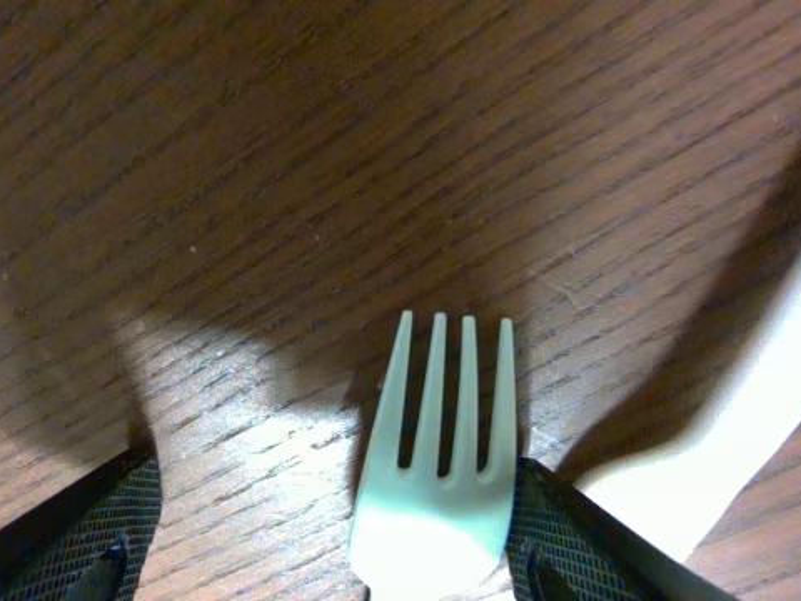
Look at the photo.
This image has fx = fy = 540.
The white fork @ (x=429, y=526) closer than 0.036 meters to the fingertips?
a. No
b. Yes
b

